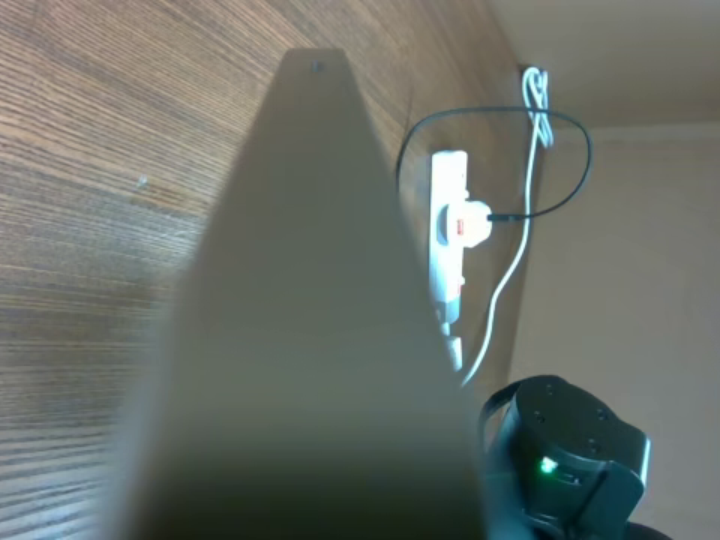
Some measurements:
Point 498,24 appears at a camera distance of 0.695 metres.
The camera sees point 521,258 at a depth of 0.946 metres.
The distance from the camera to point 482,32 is 0.650 metres.
